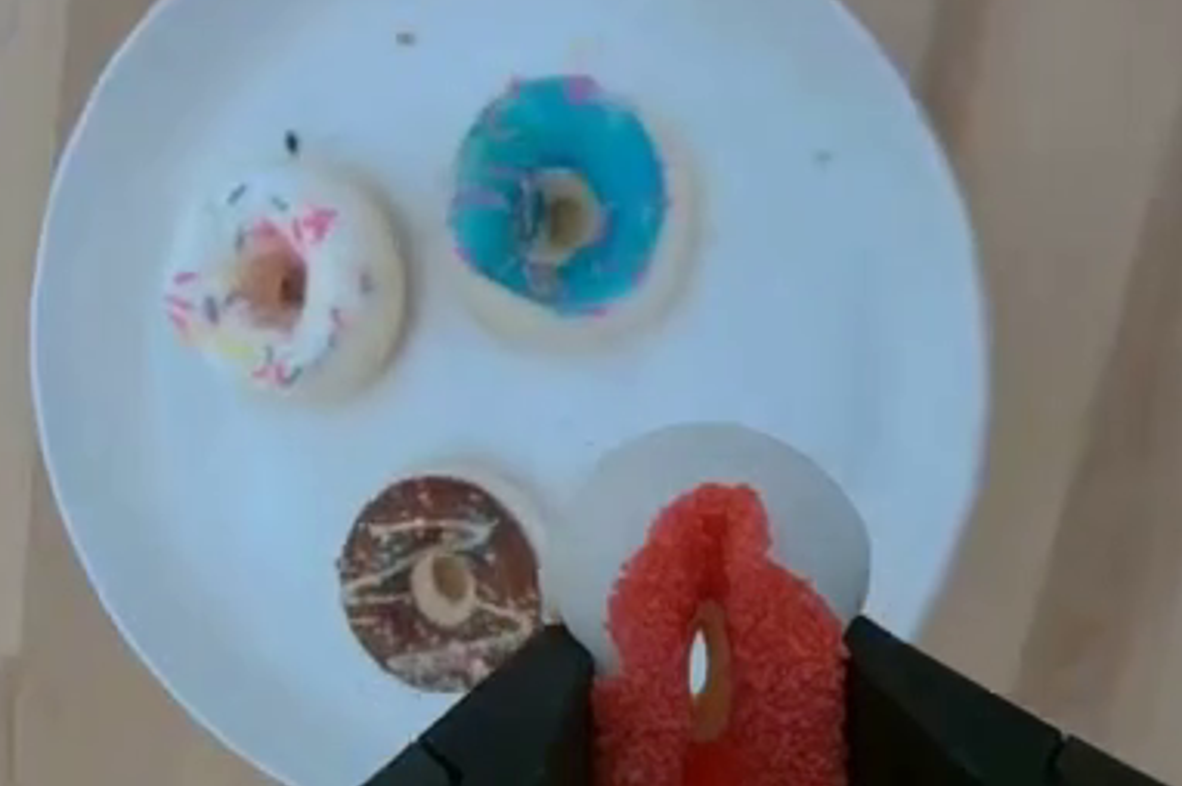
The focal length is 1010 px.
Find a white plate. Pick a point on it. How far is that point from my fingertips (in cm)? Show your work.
Where the fingertips would meet: pixel (694, 644), depth ≈ 11.0 cm
White plate: pixel (905, 270), depth ≈ 19.0 cm
Ahead = object depth − fingertip depth = 19.0 − 11.0 = 8.0 cm
Right of the fingertips ≈ 4.7 cm
Down from the fingertips ≈ -5.7 cm
Straight-line distance = √(ahead² + right² + down²) = √(8.0² + 4.7² + (-5.7)²) = 10.9 cm
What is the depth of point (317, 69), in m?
0.212
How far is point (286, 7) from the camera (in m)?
0.205
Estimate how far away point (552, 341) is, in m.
0.214
